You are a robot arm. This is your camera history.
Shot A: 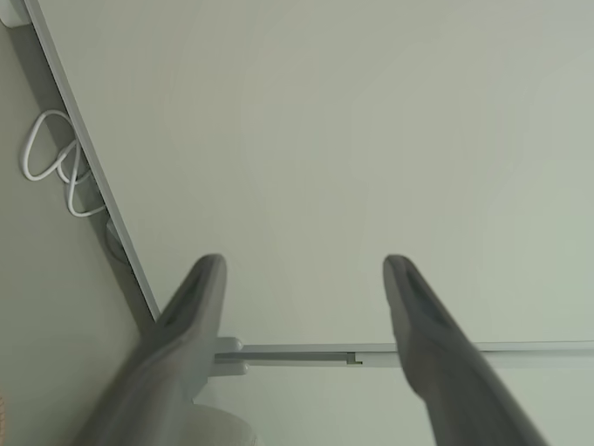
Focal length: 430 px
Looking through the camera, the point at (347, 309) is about 34 inches away.
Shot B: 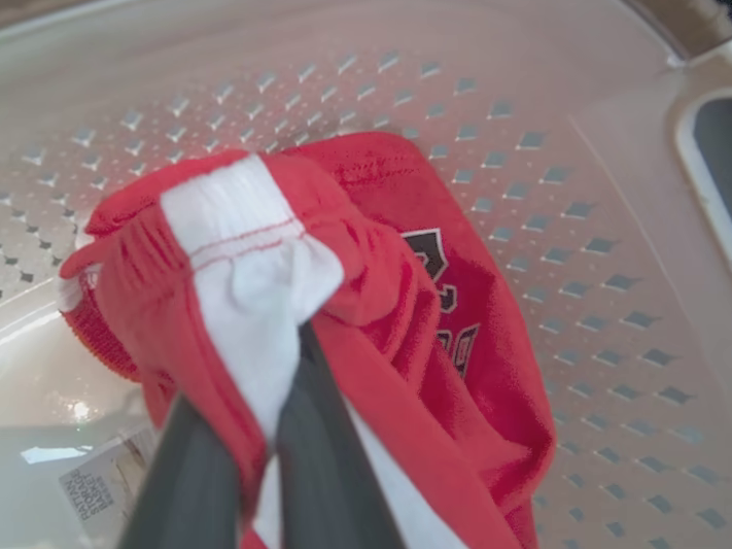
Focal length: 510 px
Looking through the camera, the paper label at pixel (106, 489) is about 8 inches away.
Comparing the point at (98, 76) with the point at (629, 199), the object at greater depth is the point at (629, 199).
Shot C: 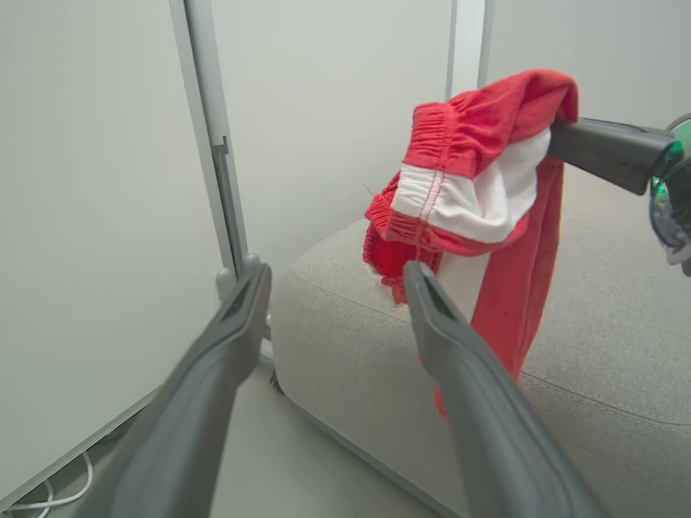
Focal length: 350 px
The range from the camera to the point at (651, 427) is 11 inches.
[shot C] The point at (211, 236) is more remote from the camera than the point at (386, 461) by 9 inches.
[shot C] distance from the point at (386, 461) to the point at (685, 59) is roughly 49 inches
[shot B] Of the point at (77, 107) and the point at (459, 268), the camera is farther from the point at (459, 268).
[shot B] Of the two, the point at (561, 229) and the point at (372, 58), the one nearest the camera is the point at (372, 58).
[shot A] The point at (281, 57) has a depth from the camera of 25 inches.
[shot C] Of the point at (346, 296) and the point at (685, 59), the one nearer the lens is the point at (346, 296).
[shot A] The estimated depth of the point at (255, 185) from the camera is 29 inches.
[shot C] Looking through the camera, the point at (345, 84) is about 36 inches away.
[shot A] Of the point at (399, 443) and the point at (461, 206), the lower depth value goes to the point at (461, 206).
